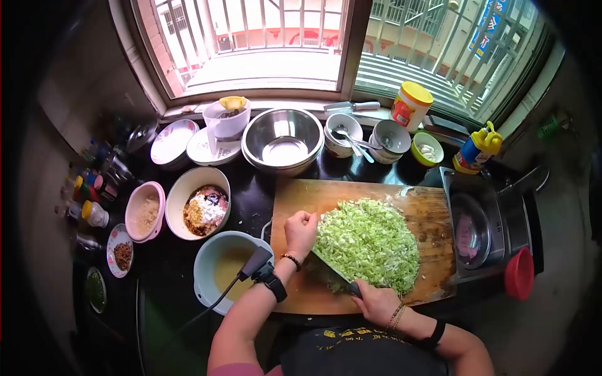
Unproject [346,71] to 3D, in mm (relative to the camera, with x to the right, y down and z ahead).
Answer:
(101, -368, 468)

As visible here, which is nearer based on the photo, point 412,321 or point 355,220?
point 412,321

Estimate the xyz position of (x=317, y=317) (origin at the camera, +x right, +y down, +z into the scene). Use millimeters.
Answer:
(13, 295, 401)

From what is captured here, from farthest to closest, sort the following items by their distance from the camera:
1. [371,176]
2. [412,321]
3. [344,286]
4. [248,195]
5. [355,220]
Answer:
[371,176] → [248,195] → [355,220] → [344,286] → [412,321]

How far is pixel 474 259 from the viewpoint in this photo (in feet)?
1.912

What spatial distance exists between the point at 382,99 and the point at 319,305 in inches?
25.92

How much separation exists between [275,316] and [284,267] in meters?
0.190

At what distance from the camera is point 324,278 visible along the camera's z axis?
0.426 meters

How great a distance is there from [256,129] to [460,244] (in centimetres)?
90.3

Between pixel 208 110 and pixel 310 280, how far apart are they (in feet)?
1.808

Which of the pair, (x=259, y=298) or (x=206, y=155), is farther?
(x=206, y=155)

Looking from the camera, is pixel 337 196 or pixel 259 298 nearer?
pixel 259 298

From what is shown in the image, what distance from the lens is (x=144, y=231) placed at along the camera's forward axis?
40.7 centimetres

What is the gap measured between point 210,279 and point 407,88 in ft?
2.376

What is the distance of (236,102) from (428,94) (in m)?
0.593

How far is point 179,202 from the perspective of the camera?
1.552 ft

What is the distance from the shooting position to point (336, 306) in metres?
0.402

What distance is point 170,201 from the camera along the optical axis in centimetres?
42.9

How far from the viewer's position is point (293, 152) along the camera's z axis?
1.832ft

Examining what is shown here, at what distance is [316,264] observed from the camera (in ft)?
1.414

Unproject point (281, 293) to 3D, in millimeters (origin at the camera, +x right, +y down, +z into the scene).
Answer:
(-53, 166, 299)

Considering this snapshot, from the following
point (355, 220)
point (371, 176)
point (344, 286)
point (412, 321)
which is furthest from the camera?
point (371, 176)

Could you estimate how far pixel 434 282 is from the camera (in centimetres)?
42.2
